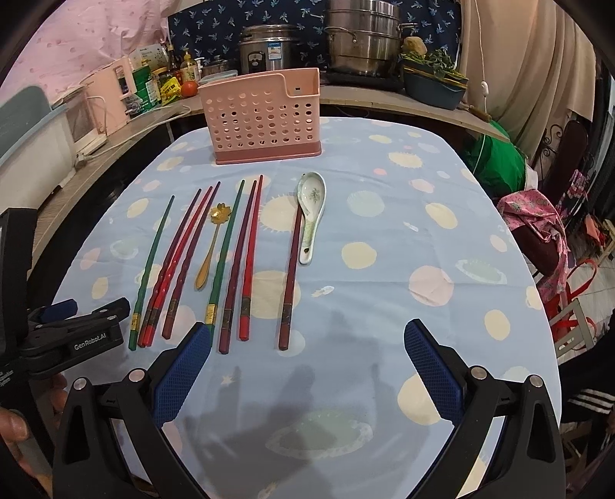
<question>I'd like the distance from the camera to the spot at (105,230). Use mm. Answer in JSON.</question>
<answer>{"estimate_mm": 286}</answer>
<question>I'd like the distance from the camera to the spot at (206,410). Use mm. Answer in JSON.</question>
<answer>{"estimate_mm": 146}</answer>
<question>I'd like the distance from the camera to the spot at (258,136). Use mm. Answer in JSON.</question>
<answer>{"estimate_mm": 336}</answer>
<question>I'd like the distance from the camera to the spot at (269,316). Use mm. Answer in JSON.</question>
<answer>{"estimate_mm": 199}</answer>
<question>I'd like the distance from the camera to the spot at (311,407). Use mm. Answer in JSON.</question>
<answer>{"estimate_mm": 150}</answer>
